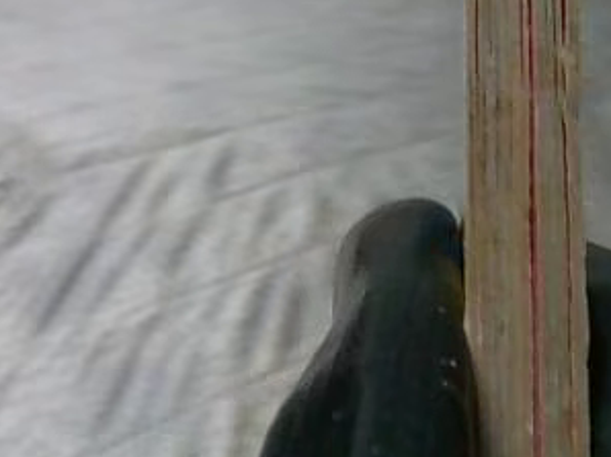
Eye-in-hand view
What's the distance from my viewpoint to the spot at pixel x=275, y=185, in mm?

Around 744 mm

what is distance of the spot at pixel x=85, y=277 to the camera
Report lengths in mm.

Around 631 mm

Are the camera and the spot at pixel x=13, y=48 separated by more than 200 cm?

No

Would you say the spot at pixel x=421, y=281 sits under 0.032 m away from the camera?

No

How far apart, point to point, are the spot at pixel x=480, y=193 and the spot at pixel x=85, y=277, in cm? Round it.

Around 59 cm

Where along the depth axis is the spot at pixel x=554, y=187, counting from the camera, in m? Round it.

Around 0.07 m

